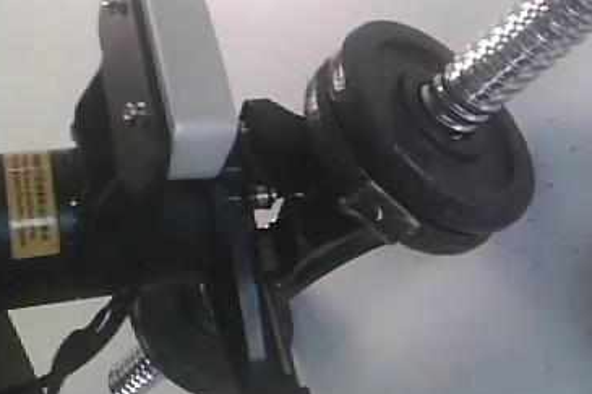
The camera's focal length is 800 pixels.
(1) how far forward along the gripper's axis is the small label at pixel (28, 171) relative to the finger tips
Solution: The small label at pixel (28, 171) is 6.0 in ahead.
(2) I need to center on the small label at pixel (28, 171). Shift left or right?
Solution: Left, that's it.
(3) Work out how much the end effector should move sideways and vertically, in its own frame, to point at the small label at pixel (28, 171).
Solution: The in-plane displacement from the gripper axis to the small label at pixel (28, 171) amounts to 3.1 in left and 1.2 in down.
